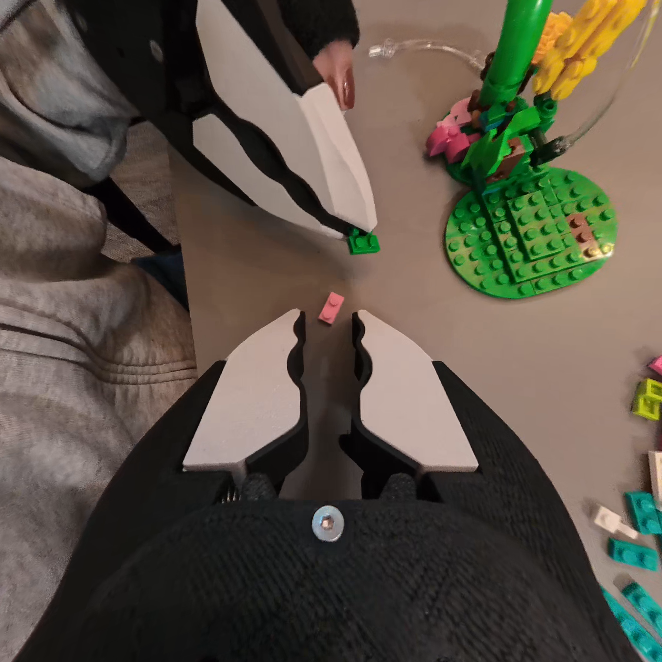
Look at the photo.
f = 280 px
**How far off is the green model located at (530,229) from whoever took this picture? Answer in a sentence.**
It's about 5.2 inches away.

**Camera-to-small pink plate located at (331,307) range? Tell me briefly.**
About 5.9 inches.

**Distance from camera to pixel (591,138) minus distance to pixel (608,563): what is it? Answer in a sentence.**
It's 0.9 inches farther away.

**Please determine how far apart pixel (426,19) and the green model located at (530,229) are. Answer in a sentence.**
I'd say 5.8 inches.

**What's farther from the viewpoint: pixel (453,397) or pixel (602,534)? Answer in a sentence.**
I'd go with pixel (602,534).

